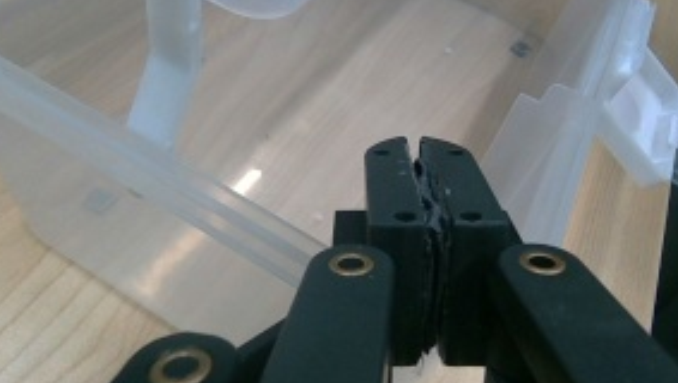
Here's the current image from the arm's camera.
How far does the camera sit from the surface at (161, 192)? roughly 11.7 centimetres
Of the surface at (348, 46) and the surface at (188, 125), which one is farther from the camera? the surface at (348, 46)
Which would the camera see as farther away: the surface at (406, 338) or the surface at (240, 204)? the surface at (240, 204)
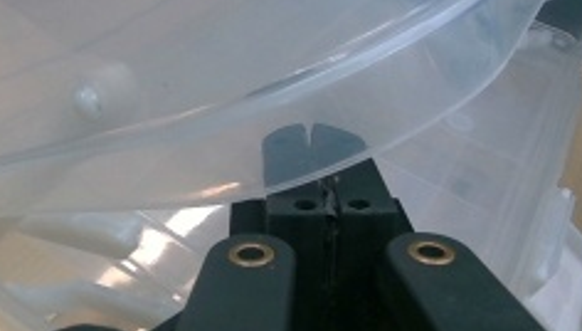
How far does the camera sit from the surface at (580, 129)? roughly 48.2 centimetres
